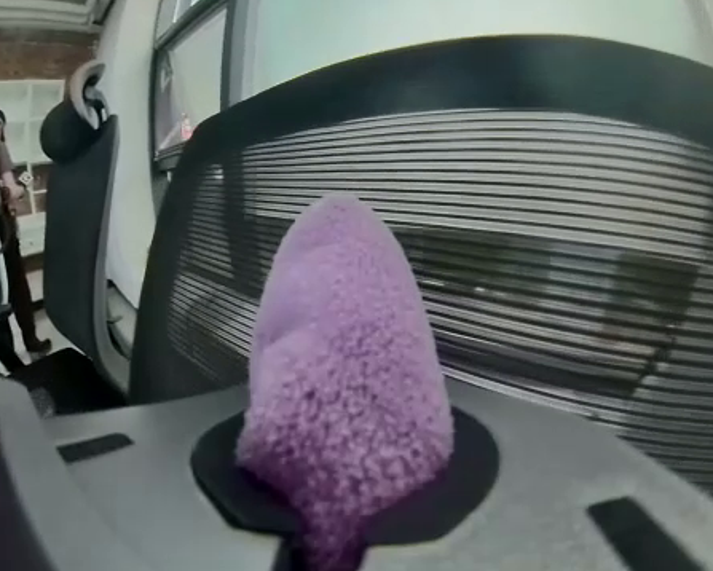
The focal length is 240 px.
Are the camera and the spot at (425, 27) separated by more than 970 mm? Nope.
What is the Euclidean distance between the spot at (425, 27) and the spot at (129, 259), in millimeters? Measured in 3D, the distance from the spot at (425, 27) to the spot at (129, 259) is 2026 mm.
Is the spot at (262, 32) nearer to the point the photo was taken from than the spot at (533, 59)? Nope.
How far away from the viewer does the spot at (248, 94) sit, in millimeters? Along the camera's viewing axis, the spot at (248, 94) is 747 mm out.
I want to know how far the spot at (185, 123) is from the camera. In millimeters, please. The scene depth at the spot at (185, 123) is 1190 mm.
